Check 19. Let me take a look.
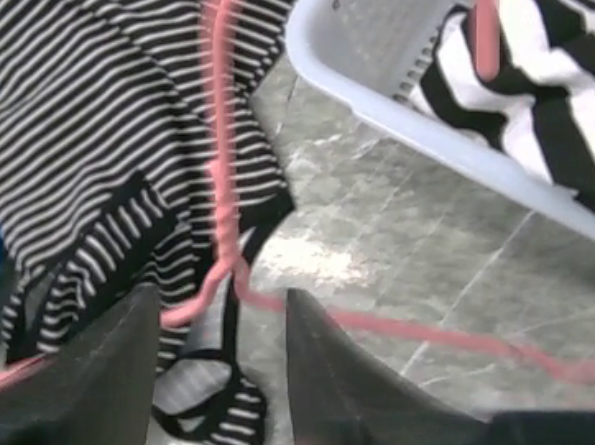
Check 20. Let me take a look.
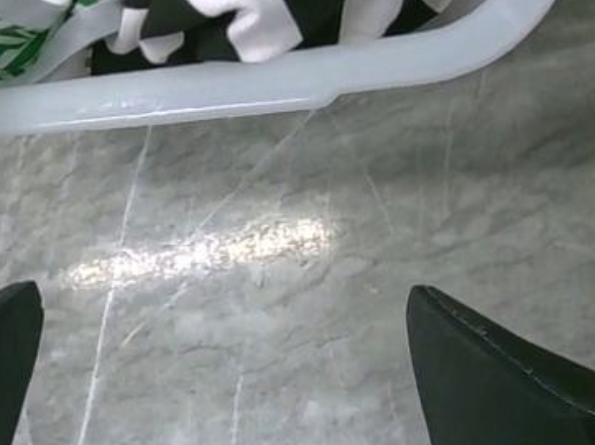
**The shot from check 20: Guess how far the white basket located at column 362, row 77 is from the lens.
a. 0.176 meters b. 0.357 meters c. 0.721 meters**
a

